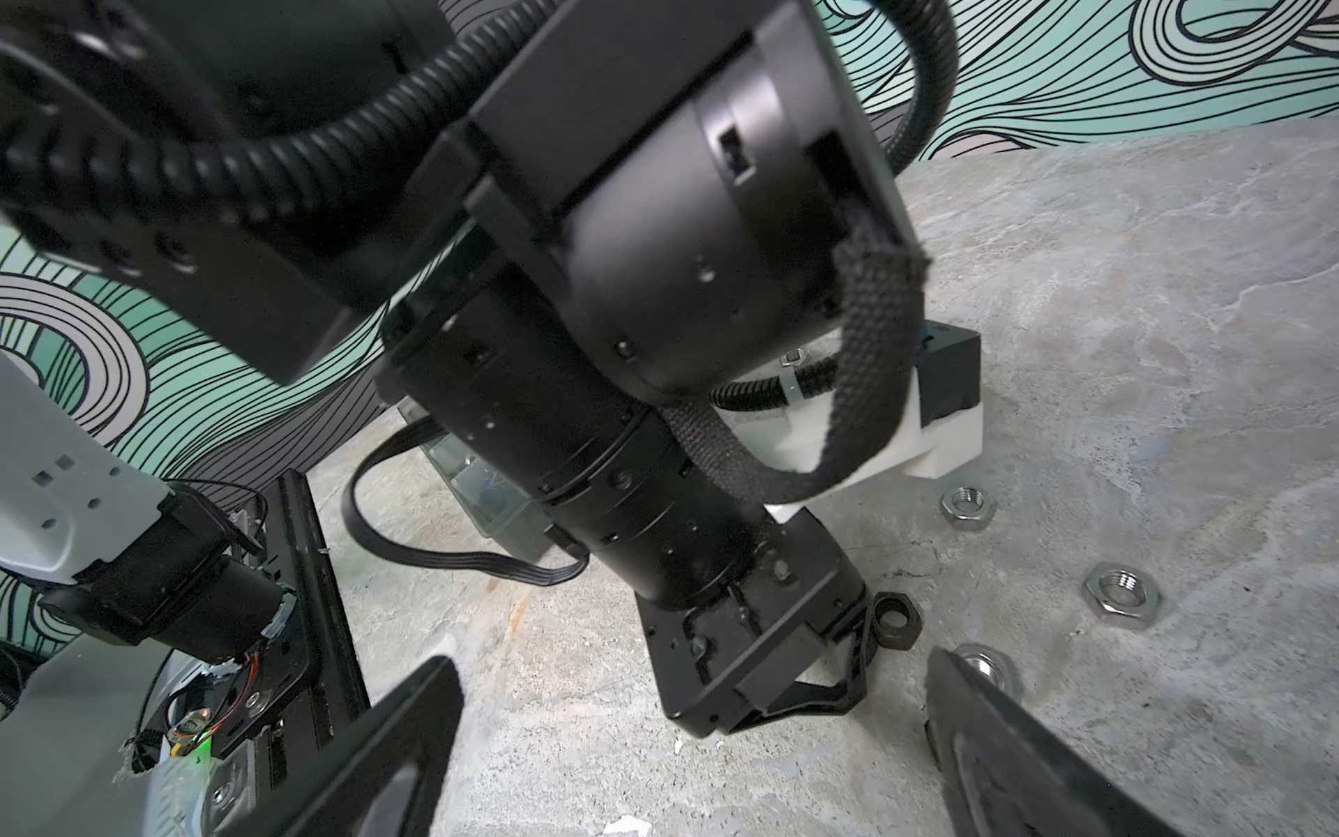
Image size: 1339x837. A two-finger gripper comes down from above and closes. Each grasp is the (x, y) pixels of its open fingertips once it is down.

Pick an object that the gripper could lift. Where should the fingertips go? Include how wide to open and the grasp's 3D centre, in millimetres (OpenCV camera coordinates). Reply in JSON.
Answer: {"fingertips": [[1054, 571], [1195, 628]], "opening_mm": 44, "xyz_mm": [177, 72, 193]}

